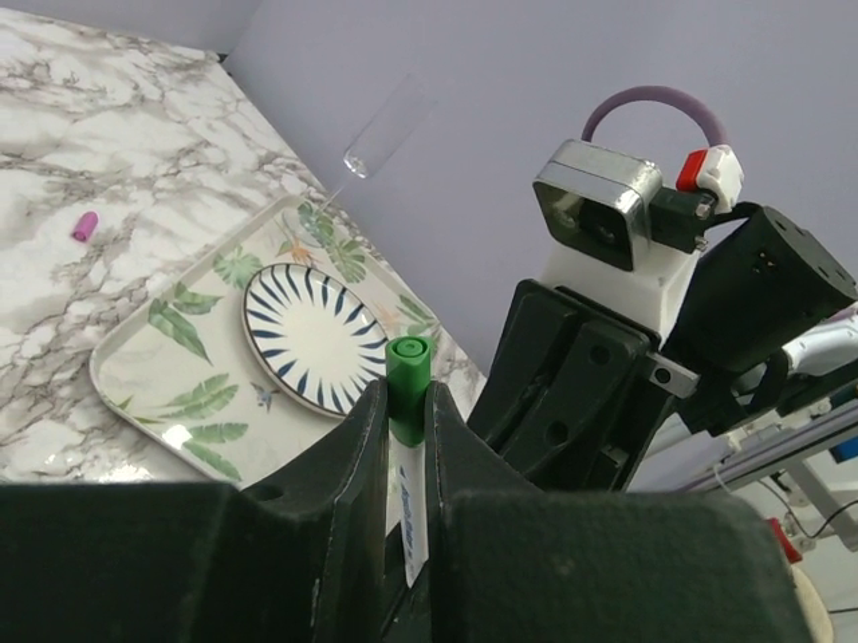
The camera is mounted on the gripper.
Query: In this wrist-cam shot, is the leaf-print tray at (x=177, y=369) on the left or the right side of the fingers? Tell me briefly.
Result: The leaf-print tray? left.
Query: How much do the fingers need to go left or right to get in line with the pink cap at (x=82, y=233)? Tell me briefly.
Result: Maybe 300mm to the left.
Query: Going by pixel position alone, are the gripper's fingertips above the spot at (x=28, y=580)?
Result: Yes.
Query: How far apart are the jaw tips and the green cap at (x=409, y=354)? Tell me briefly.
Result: roughly 19mm
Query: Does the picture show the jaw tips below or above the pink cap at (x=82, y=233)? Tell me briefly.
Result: In the picture, the jaw tips are below the pink cap at (x=82, y=233).
